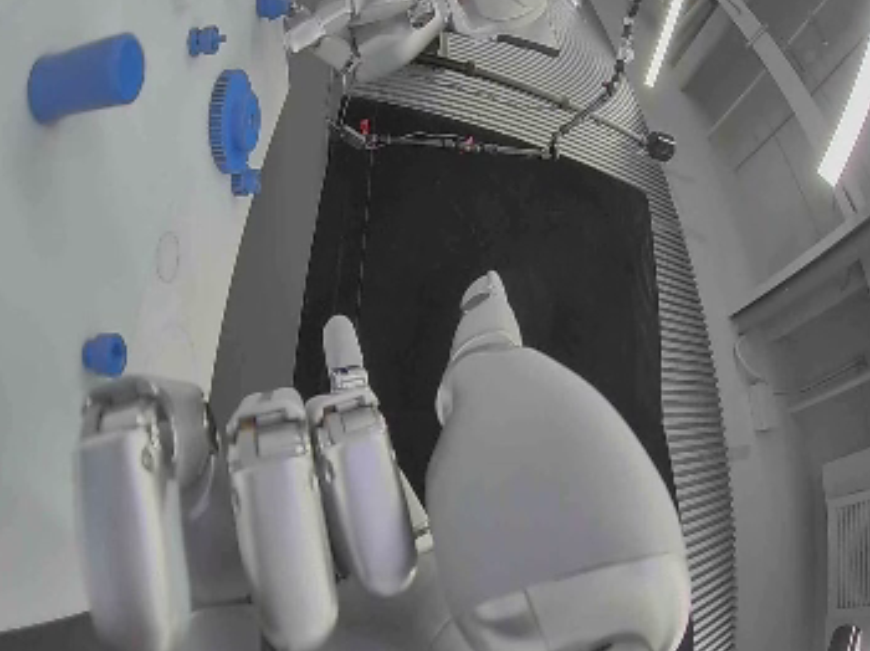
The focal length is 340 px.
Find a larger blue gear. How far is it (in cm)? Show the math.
Pixel: (234, 118)
Edge pixels: (234, 70), (234, 172)
Size in pixels = 172 - 70 = 102 px
Actual size ≈ 5.7 cm
Distance from the camera = focal length × actual size / size in pixels = 340 × 5.7 / 102 = 19.0 cm
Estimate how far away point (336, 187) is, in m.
0.86
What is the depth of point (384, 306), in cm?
84.7
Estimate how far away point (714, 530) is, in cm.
100.1
